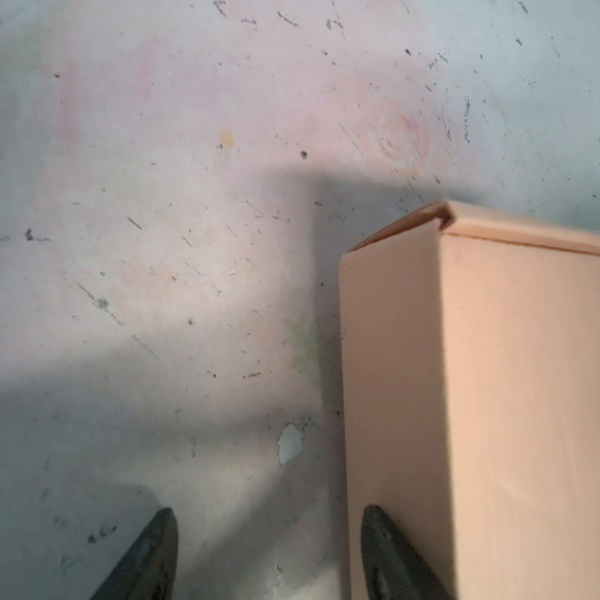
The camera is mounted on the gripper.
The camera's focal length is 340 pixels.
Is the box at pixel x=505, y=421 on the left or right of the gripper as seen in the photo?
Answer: Right.
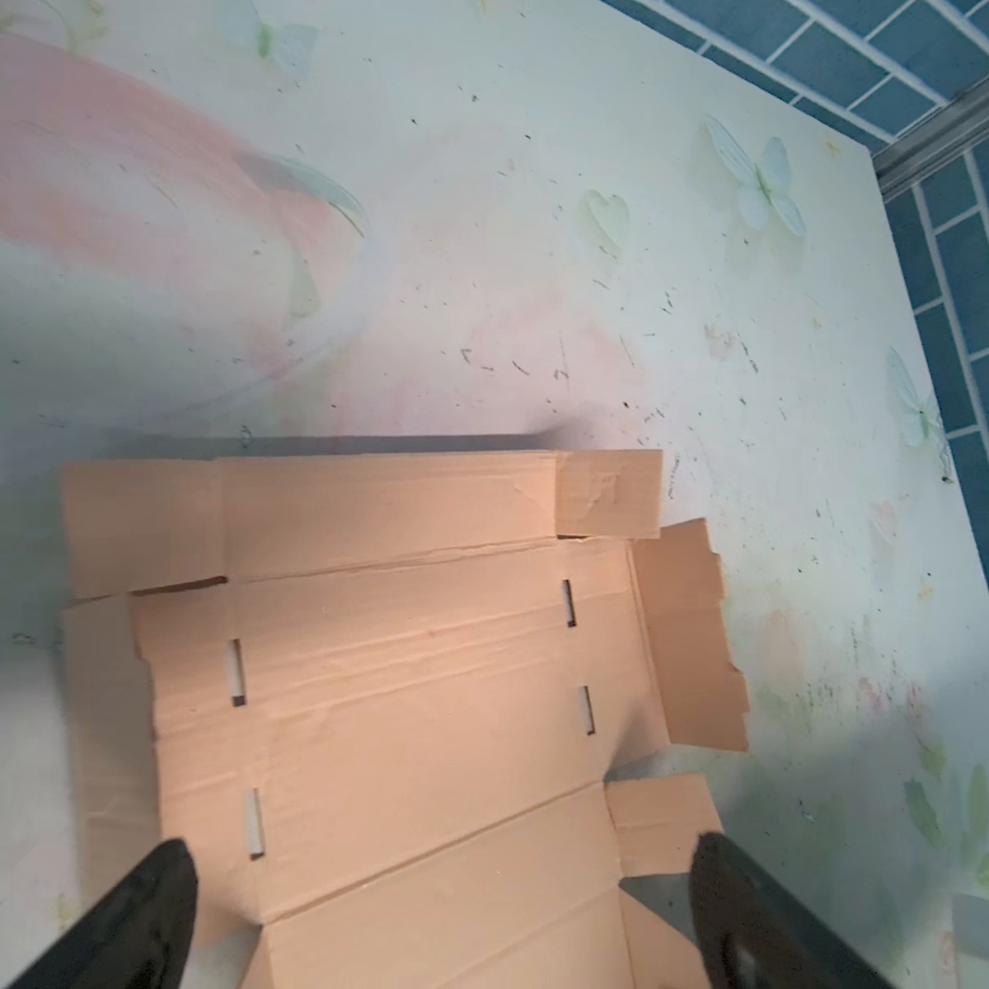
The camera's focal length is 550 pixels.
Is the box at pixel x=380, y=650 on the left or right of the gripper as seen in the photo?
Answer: Left.
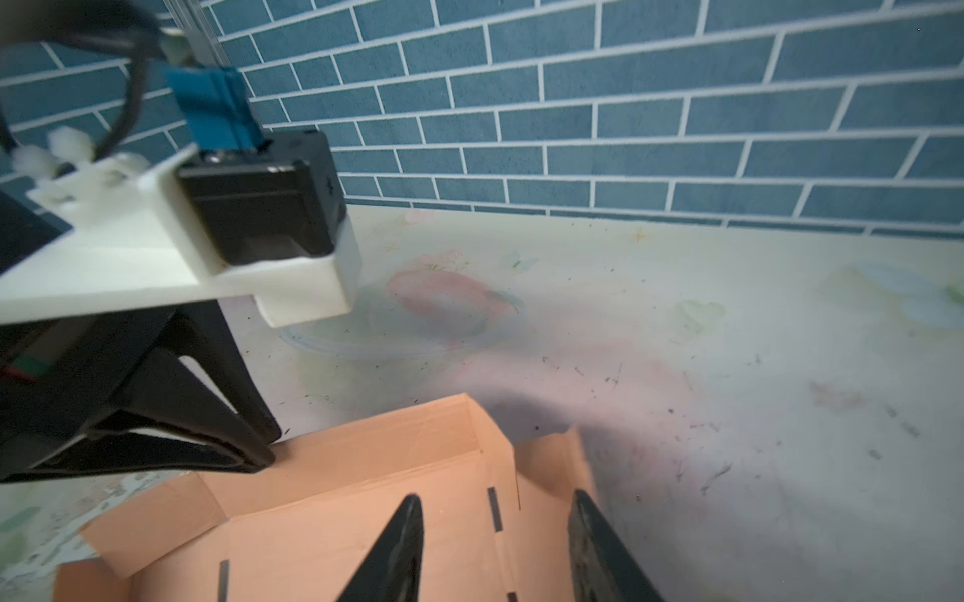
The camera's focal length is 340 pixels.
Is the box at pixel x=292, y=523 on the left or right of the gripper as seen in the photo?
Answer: Left.
